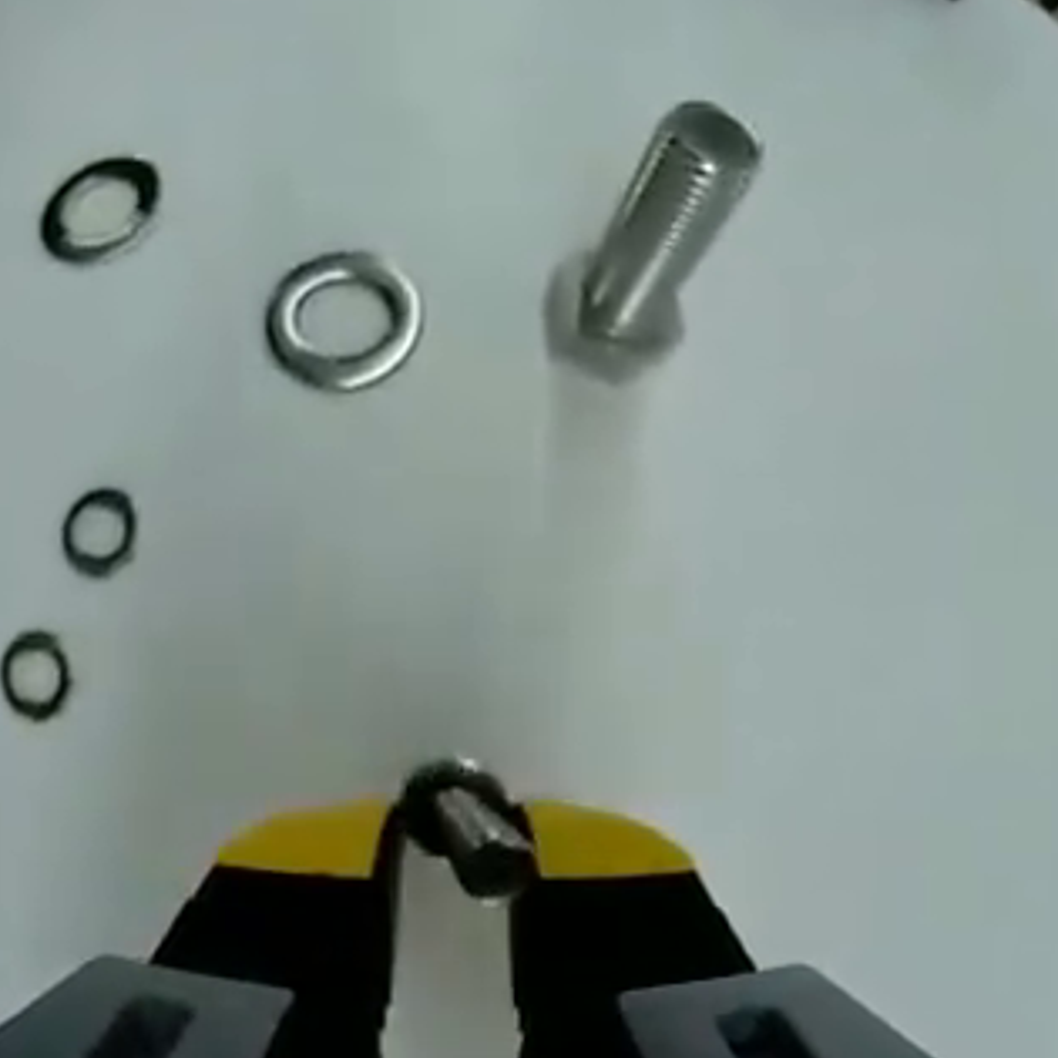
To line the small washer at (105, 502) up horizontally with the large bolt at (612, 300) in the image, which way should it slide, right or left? Right.
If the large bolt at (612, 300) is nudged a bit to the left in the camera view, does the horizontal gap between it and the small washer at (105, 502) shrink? Yes.
